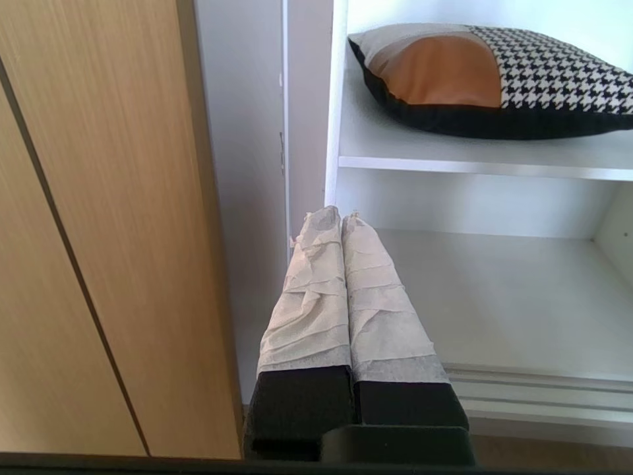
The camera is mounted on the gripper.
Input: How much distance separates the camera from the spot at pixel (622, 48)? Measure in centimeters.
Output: 96.8
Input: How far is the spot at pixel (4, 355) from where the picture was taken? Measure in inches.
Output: 22.6
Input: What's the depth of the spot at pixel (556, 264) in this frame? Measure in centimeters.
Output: 116.3
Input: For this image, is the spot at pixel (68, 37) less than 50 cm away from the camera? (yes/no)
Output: yes
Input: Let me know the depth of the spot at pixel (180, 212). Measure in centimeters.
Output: 43.5
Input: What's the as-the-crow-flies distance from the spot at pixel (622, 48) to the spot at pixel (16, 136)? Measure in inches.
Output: 45.4
